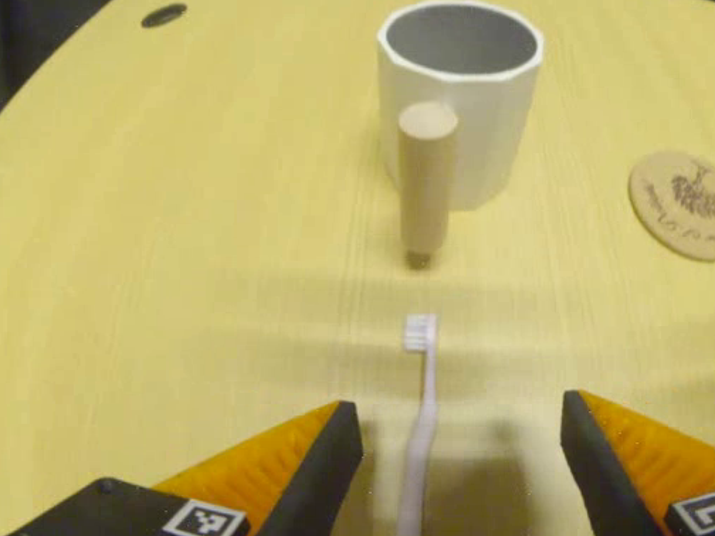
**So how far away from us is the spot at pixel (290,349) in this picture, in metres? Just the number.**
0.220

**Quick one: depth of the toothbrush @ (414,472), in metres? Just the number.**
0.183

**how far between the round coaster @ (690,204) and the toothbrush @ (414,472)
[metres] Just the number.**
0.248

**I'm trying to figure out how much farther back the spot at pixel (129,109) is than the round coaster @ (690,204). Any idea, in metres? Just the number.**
0.092

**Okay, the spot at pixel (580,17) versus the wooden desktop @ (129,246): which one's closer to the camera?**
wooden desktop @ (129,246)

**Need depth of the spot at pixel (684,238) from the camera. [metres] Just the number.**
0.225

